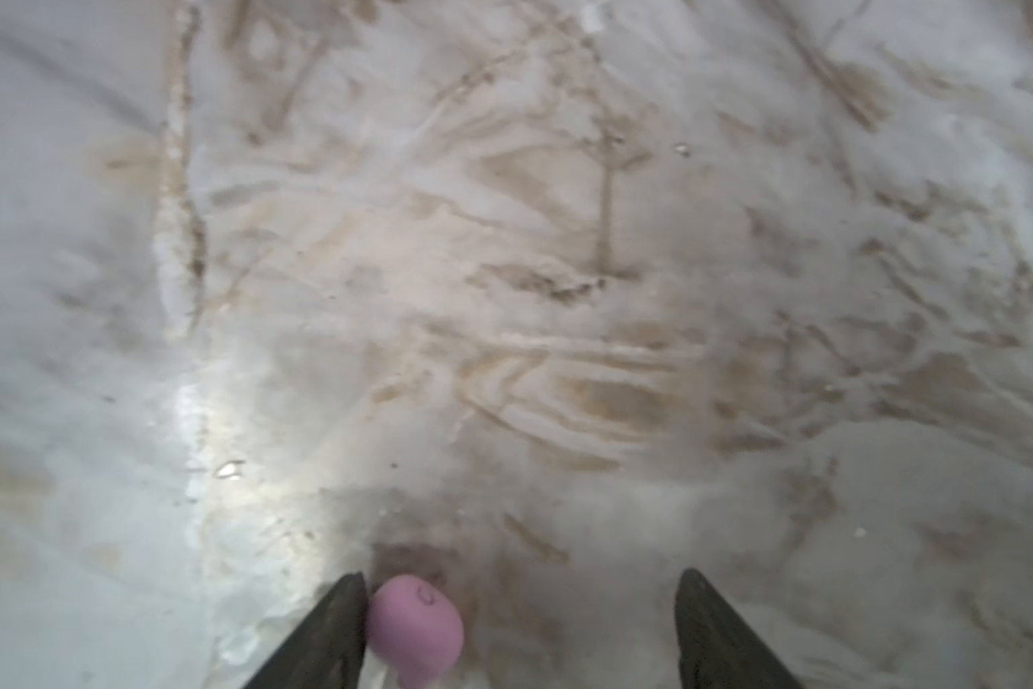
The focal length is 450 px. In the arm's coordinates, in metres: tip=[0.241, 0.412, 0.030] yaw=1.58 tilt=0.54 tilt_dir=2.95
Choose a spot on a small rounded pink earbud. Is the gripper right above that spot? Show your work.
Small rounded pink earbud: pixel (413, 621)
Spot straight below the gripper: (519, 575)
Gap right in the picture ≈ -0.024 m
Gap up in the picture ≈ -0.004 m
Picture right, in the arm's axes = (cos(yaw), sin(yaw)) = (cos(1.58), sin(1.58)) = (-0.009, 1.000)
Picture up, in the arm's axes = (-sin(yaw), cos(yaw)) = (-1.000, -0.009)
Move = gap right × picture right + gap up × picture up = -0.024 × (-0.009, 1.000) + (-0.004) × (-1.000, -0.009) = (0.004, -0.024) m
Goal = tip + move = (0.241, 0.412) + (0.004, -0.024) = (0.245, 0.388) m
Distance to move = √(0.004² + (-0.024)²) = 0.024 m
Lined up (within 0.02 m)? 0.024 ≥ 0.02, so no
